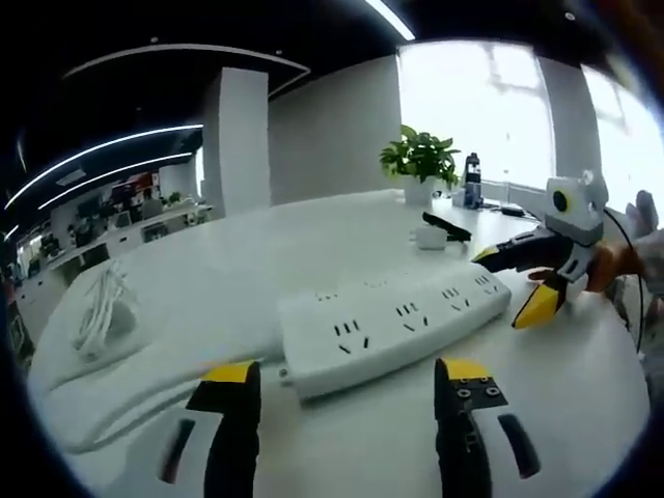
camera to the point at <359, 106> distance pls
=> 223 cm.
camera to the point at <470, 226> distance pls
=> 51 cm.
camera to the point at <253, 109> distance pls
=> 217 cm.
camera to the point at <329, 125> distance pls
=> 256 cm.
